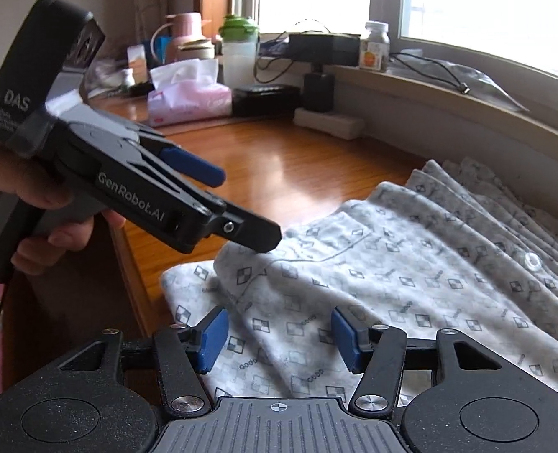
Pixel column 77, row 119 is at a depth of 13.2 centimetres.
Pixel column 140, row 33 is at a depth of 112.7 centimetres.
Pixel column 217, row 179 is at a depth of 26.1 centimetres.
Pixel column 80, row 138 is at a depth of 11.7 centimetres.
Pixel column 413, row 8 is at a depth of 45.1 centimetres.
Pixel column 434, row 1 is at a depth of 41.1 centimetres.
